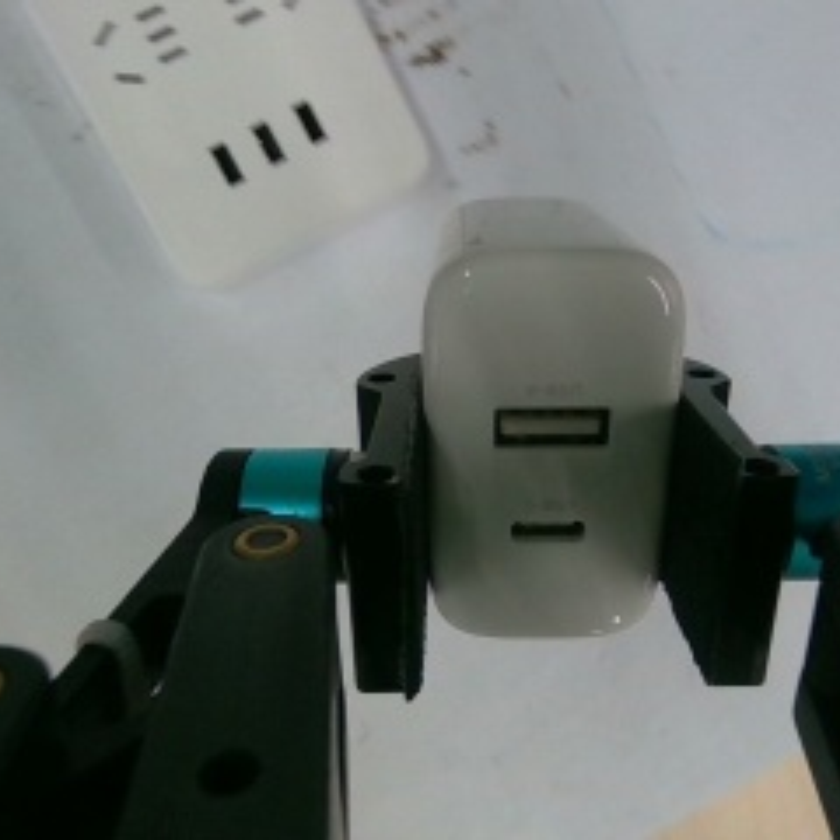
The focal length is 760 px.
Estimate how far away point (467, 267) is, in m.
0.09
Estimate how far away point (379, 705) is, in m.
0.29
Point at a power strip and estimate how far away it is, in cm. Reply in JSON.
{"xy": [243, 103], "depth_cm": 22.9}
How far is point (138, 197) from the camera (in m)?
0.23
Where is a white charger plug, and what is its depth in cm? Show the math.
Position in the image: (551, 355)
Edge pixels: (428, 418), (673, 418)
Span in pixels = 673 - 428 = 245 px
Real span ≈ 3.1 cm
Distance = focal length · real span / span in pixels = 760 · 3.1 / 245 = 9.6 cm
